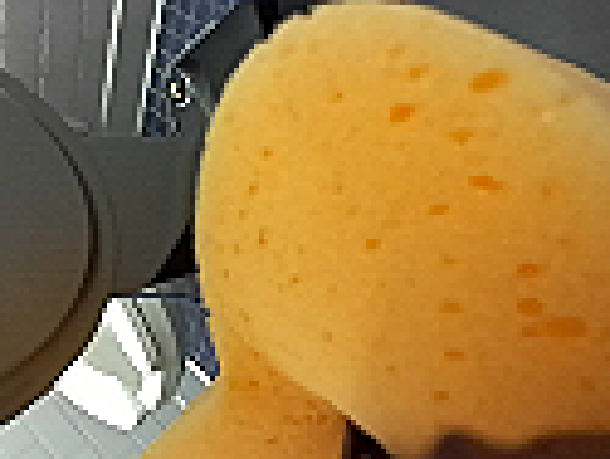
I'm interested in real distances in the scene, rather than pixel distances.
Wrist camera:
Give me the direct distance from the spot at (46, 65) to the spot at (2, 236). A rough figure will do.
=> 1135 millimetres
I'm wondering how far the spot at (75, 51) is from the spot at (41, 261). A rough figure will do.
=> 1168 millimetres
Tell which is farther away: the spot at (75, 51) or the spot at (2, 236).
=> the spot at (75, 51)
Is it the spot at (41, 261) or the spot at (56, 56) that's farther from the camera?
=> the spot at (56, 56)
